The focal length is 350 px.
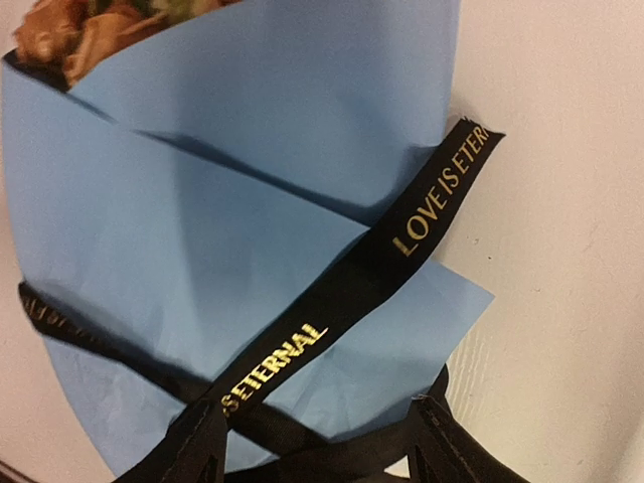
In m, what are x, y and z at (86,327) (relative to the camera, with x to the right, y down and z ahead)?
(-0.127, 0.048, 0.161)

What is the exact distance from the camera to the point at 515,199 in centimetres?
17.2

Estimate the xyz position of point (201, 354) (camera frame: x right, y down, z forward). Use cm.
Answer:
(-5.2, 5.2, 14.9)

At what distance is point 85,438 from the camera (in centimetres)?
23.1

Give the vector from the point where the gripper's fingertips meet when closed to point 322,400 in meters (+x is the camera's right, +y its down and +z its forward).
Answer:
(0.001, 0.022, 0.054)

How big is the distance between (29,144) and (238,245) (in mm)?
131

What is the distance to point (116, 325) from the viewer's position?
157 millimetres

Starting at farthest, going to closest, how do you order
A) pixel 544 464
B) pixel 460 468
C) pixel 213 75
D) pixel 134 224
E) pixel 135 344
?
1. pixel 544 464
2. pixel 135 344
3. pixel 134 224
4. pixel 213 75
5. pixel 460 468

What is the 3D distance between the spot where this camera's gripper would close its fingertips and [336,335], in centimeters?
4.7

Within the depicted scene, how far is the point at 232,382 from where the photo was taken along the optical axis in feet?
0.490

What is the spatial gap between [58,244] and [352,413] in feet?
0.568

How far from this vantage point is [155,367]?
0.524ft

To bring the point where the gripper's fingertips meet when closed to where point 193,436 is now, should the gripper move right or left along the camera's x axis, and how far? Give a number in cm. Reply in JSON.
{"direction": "left", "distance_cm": 3.0}

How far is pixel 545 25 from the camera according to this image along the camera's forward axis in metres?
0.152

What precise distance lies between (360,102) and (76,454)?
377mm

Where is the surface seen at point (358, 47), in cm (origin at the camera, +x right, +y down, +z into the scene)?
(1.6, -7.0, 11.1)

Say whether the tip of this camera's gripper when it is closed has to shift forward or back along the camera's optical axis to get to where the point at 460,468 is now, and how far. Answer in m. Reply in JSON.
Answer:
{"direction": "back", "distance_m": 0.033}

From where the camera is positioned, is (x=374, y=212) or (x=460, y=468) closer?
(x=460, y=468)

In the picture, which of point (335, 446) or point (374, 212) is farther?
point (335, 446)

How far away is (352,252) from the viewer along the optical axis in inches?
5.16

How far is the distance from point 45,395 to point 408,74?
14.33 inches

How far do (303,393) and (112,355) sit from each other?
0.105m

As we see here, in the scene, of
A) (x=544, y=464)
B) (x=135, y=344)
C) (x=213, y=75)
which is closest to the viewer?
(x=213, y=75)

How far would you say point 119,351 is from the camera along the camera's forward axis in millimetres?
161

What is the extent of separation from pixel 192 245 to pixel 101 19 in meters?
0.098

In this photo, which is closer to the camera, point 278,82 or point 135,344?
point 278,82

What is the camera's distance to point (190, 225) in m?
0.127
